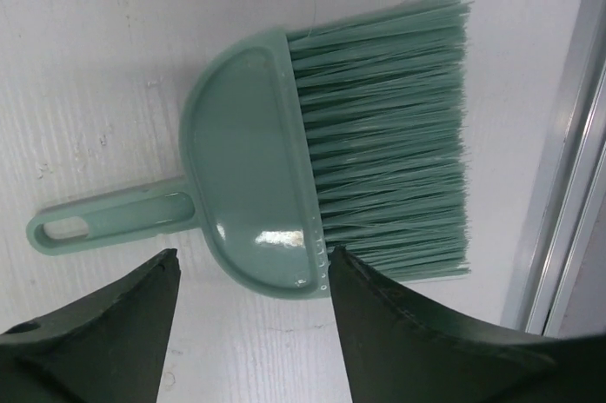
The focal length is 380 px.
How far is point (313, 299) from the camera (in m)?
0.190
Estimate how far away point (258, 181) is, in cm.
16.6
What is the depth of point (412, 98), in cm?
15.2
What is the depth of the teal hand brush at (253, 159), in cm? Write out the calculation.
True span ≈ 11.4 cm
Edge pixels: (235, 46), (275, 296)
Apparent span = √((275 - 235)² + (296 - 46)²) = 253 px
Distance = focal length · true span / apparent span = 380 · 11.4 / 253 = 17.1 cm
